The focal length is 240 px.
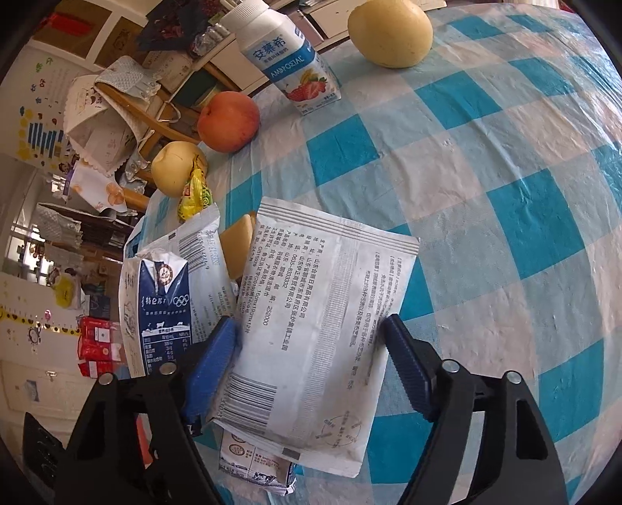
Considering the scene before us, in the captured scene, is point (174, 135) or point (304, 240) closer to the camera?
point (304, 240)

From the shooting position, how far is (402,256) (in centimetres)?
11.4

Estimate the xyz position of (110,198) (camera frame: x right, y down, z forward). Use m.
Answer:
(-1.155, -0.337, 0.976)

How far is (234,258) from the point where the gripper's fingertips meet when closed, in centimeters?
10.9

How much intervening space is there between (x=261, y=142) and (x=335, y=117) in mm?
93

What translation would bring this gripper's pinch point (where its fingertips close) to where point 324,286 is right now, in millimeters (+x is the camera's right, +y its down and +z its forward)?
(4, -23, -21)

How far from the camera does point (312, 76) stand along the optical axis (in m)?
0.170

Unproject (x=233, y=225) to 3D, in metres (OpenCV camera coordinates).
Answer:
(-0.075, -0.030, 0.216)

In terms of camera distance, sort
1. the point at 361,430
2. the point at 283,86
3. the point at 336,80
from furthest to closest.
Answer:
the point at 336,80
the point at 283,86
the point at 361,430

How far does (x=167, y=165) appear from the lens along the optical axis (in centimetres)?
24.6

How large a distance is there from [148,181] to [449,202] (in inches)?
66.52

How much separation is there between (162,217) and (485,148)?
1.488 feet

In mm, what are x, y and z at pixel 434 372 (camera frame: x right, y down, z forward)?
(41, 39, 67)

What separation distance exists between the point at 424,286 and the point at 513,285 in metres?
0.055

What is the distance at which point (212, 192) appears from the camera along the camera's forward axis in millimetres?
274

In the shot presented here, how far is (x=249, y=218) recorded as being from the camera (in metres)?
0.210

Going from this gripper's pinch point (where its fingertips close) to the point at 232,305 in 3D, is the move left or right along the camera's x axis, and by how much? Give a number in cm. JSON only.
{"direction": "left", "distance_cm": 5.6}

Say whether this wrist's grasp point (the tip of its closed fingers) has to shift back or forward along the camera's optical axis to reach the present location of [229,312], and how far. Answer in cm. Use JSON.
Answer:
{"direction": "forward", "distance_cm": 2.3}

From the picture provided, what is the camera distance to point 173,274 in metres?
0.124

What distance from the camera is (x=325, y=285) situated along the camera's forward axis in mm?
109

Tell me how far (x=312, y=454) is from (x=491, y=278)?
0.432 feet

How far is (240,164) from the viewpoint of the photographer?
25.5 centimetres

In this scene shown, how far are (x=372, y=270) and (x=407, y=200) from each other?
6.3 centimetres

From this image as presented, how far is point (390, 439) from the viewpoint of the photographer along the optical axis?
0.359ft

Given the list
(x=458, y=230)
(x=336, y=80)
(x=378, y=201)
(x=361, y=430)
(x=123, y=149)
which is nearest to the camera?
(x=361, y=430)

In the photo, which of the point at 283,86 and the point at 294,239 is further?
the point at 283,86

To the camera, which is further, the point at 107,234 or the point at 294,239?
the point at 107,234
